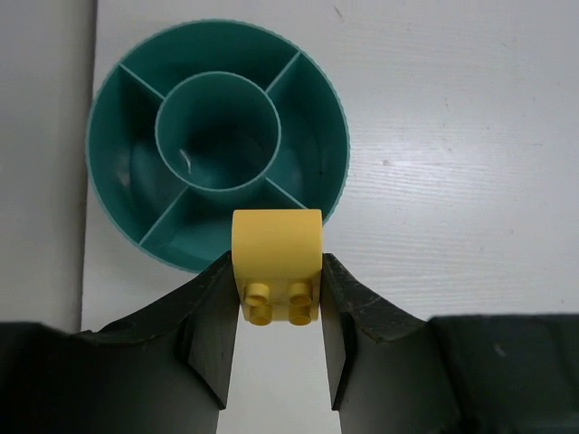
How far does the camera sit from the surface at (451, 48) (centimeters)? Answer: 33 cm
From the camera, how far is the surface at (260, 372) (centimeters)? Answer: 29 cm
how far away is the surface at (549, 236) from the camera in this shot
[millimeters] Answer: 325 mm
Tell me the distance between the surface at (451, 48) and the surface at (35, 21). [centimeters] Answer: 36 cm
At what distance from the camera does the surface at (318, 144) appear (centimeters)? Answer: 26 cm
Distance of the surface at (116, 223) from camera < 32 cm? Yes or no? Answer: yes
